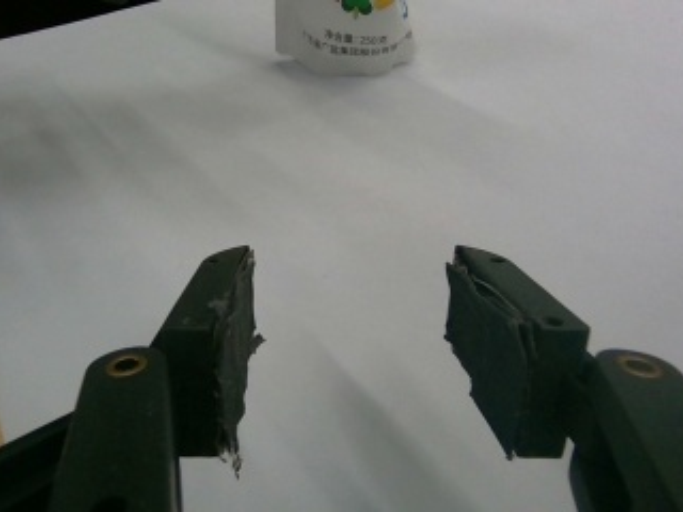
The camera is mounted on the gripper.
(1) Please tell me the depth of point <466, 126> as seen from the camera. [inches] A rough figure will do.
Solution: 10 in.
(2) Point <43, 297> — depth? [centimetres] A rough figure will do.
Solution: 17 cm.
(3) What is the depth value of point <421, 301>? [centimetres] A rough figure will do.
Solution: 17 cm.
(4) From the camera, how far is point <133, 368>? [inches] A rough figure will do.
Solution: 3 in.
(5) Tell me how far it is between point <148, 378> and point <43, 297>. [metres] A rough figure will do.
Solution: 0.13 m.
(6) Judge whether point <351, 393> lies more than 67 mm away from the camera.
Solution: Yes.
